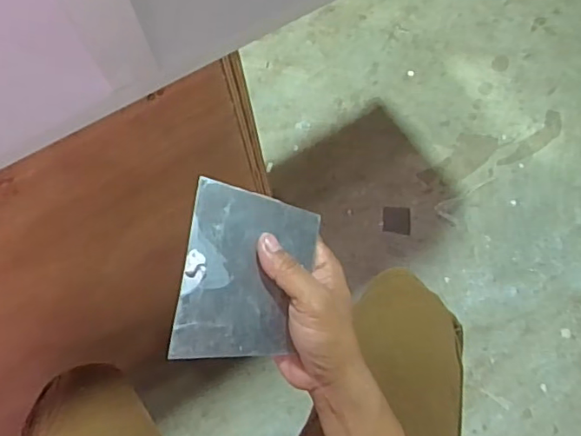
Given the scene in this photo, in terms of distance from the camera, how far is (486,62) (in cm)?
119.4

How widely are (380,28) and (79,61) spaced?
998mm

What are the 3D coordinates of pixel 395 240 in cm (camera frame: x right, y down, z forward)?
(20.3, 4.3, 103.4)

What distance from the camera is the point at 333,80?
1.186m

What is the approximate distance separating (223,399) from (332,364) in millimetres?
617

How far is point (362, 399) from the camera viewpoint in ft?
1.234

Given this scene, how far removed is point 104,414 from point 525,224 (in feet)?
2.701

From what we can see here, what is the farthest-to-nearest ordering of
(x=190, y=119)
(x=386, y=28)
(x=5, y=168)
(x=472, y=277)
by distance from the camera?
(x=386, y=28)
(x=472, y=277)
(x=190, y=119)
(x=5, y=168)

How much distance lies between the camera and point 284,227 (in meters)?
0.388

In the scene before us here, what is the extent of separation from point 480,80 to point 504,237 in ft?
1.196

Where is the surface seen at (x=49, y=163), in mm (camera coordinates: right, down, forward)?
(-191, -43, 445)

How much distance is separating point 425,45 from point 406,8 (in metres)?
0.112

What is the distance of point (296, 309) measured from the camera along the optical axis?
1.200ft

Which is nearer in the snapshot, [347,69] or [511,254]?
[511,254]

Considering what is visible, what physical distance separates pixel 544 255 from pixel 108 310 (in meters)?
0.770

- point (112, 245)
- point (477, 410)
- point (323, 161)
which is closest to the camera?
point (112, 245)

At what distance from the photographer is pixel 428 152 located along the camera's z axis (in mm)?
1126

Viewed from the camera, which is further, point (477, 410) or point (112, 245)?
point (477, 410)

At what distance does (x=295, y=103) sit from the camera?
116.4cm

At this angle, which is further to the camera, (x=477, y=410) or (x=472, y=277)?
(x=472, y=277)

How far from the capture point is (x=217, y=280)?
0.378 metres

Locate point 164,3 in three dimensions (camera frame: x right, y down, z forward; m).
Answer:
(-0.103, -0.177, 0.454)

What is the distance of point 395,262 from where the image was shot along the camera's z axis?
0.996 m
